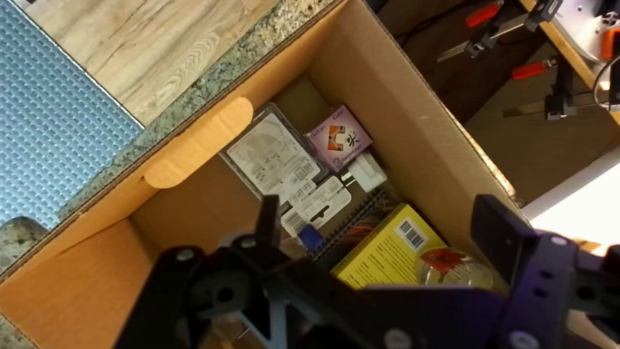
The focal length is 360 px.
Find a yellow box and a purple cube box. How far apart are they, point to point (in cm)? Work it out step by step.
Yellow box: at (381, 261), depth ≈ 48.6 cm
Purple cube box: at (339, 138), depth ≈ 44.4 cm
Offset across the image ≈ 17.4 cm
Depth offset = 48.6 - 44.4 = 4.2 cm
Straight-line distance = sqrt(offset across the image^2 + depth offset^2) = sqrt(17.4^2 + 4.2^2) = 17.9 cm
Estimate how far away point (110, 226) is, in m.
0.408
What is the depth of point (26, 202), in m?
1.232
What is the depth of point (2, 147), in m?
1.205
